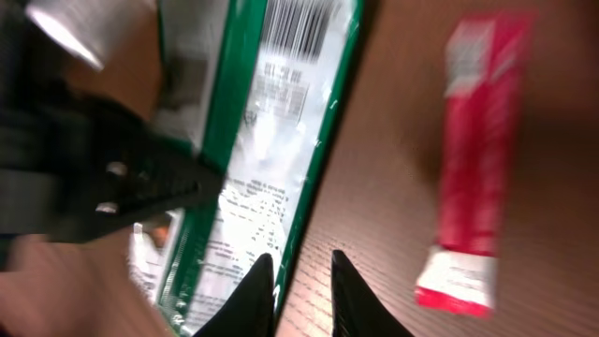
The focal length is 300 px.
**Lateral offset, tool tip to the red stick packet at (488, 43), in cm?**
9.3 cm right

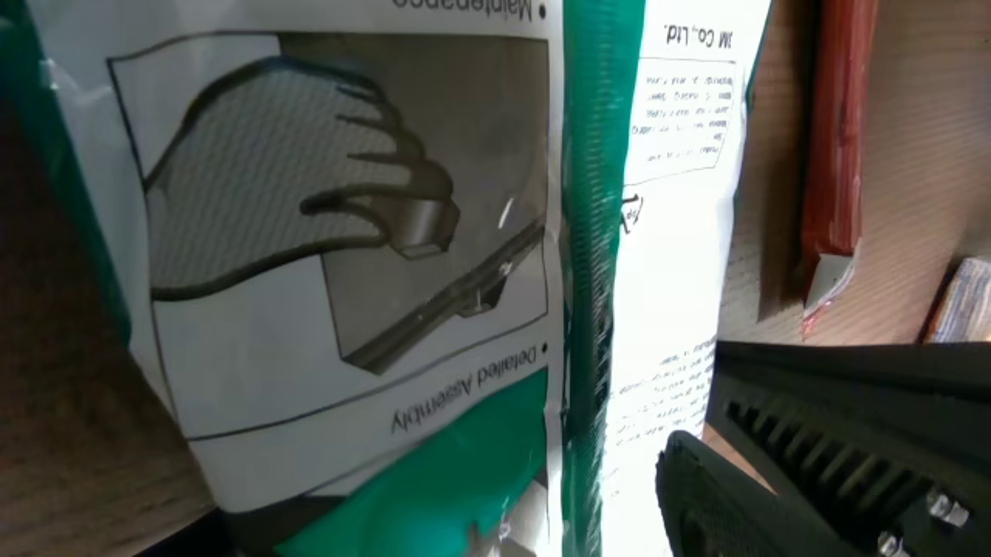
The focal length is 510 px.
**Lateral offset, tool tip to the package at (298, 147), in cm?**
2.2 cm left

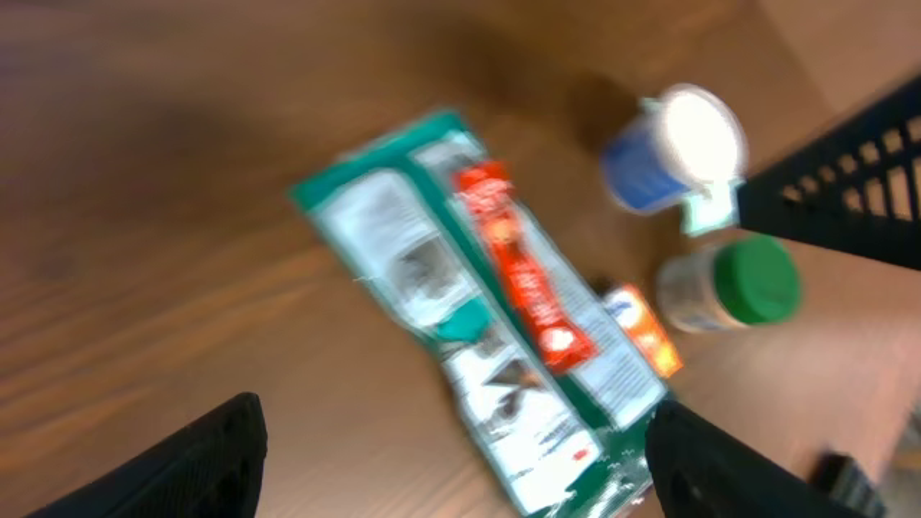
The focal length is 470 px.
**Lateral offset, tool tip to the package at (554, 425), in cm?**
5.7 cm right

